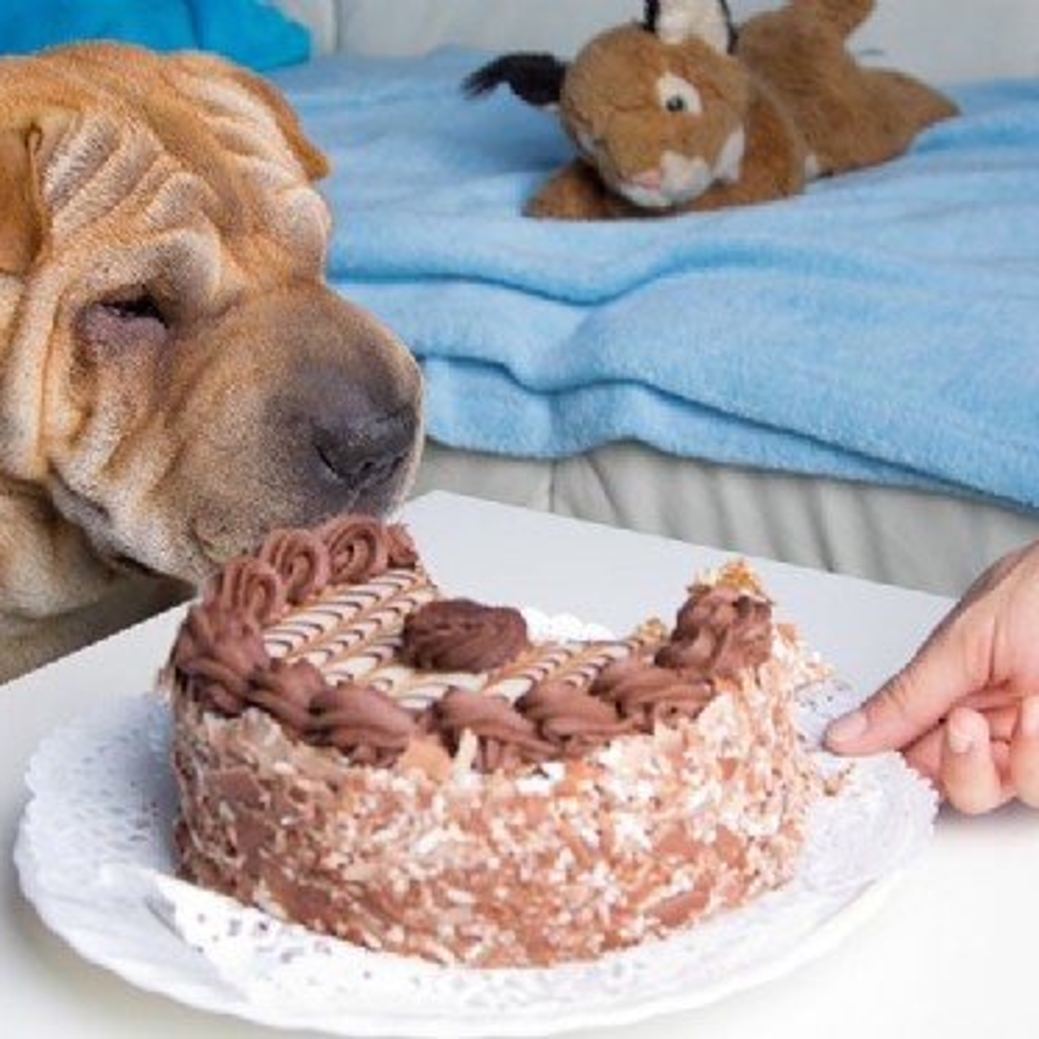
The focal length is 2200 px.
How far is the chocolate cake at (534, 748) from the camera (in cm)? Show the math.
Endpoints: (171, 711), (834, 786)
Physical span ≈ 20.0 cm
Span in pixels = √((834 - 171)² + (786 - 711)²) = 667 px
Depth = focal length × physical span / span in pixels = 2200 × 20.0 / 667 = 66.0 cm
